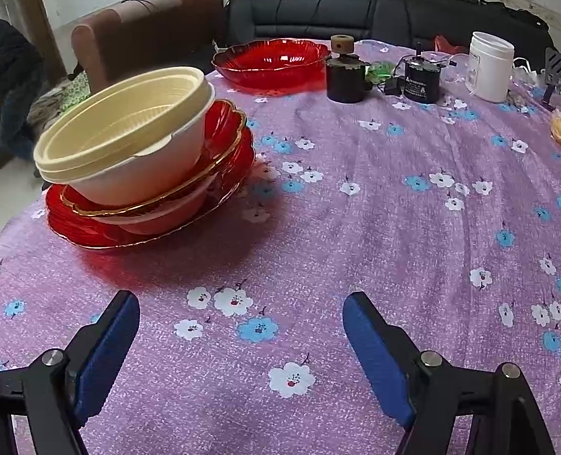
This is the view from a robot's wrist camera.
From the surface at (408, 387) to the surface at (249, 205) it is 22.3 cm.
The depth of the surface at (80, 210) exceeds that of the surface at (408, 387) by 11.1 cm.
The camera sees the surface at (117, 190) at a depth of 17.5 cm.
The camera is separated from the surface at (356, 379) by 16.5 cm.
